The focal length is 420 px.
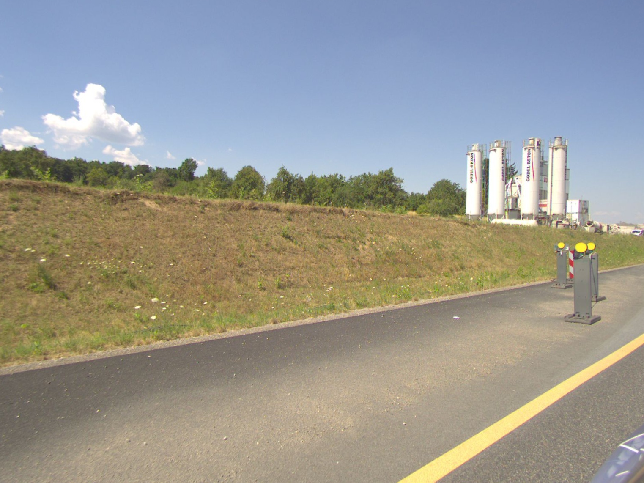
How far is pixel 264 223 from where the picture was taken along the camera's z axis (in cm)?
1502

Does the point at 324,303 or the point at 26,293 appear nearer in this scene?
the point at 26,293

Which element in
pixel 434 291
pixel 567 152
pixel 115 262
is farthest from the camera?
pixel 567 152

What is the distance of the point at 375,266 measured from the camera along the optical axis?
16.0m

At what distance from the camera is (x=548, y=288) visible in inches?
529

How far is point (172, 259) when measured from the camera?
36.5 ft

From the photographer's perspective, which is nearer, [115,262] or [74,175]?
[115,262]

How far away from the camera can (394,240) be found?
1898cm

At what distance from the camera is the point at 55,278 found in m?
8.80

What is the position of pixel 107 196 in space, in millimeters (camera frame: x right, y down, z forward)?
(-6339, -1263, 11993)

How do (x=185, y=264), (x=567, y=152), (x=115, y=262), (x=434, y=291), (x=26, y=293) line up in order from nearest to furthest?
(x=26, y=293) → (x=115, y=262) → (x=185, y=264) → (x=434, y=291) → (x=567, y=152)

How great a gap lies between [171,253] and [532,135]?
8118 cm

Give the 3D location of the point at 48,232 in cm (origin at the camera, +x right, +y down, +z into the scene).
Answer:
(-667, -21, 984)

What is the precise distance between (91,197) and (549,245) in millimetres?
29689

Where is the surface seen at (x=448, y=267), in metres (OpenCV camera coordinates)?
(5.50, 1.09, 18.83)

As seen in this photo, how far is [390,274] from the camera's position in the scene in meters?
15.9

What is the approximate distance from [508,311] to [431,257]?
9.98 m

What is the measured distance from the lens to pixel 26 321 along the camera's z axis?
742 centimetres

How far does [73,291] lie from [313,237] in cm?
870

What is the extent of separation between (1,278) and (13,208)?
2560mm

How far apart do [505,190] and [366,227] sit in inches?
2728

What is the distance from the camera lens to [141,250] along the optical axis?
10885 mm

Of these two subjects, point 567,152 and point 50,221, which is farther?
point 567,152
